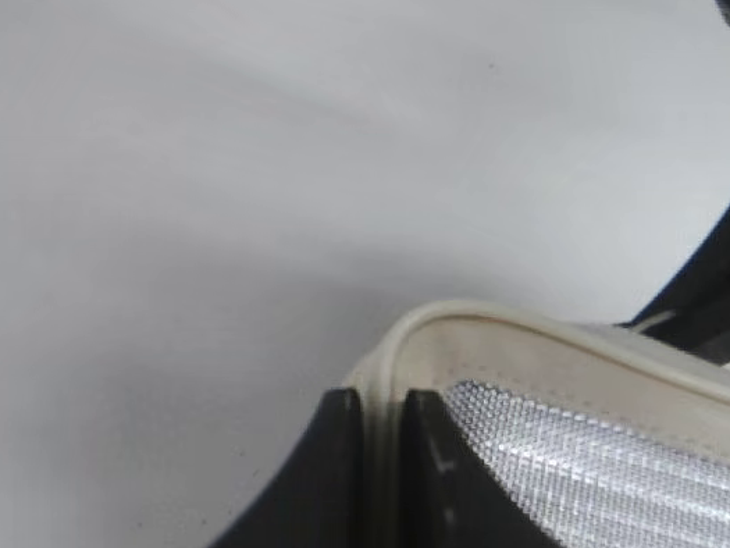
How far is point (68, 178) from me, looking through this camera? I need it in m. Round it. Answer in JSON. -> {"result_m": 0.27}
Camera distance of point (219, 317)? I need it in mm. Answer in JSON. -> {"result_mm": 264}
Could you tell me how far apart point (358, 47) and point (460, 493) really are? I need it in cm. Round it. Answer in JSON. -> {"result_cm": 26}
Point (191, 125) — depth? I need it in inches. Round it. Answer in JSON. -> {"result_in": 11}
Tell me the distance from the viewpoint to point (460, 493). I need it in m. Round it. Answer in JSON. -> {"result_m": 0.08}
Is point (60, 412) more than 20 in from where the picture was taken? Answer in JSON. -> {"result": false}
